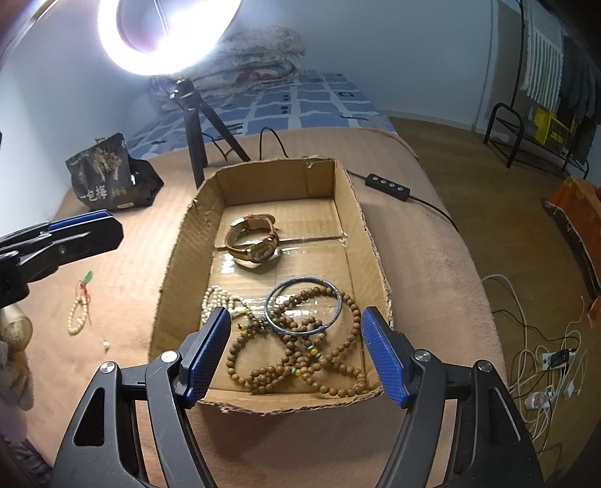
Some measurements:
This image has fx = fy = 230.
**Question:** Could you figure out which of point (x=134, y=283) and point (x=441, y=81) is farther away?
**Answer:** point (x=441, y=81)

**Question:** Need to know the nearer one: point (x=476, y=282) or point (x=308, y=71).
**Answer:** point (x=476, y=282)

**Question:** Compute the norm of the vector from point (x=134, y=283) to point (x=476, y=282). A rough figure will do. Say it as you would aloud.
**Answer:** four hundred thirty-eight millimetres

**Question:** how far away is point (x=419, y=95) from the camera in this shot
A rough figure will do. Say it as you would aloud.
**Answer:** one thousand one hundred eighty-two millimetres

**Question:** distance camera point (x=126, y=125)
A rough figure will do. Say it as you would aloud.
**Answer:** six hundred ninety-one millimetres

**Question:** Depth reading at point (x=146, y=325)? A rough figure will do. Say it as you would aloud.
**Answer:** two hundred thirteen millimetres

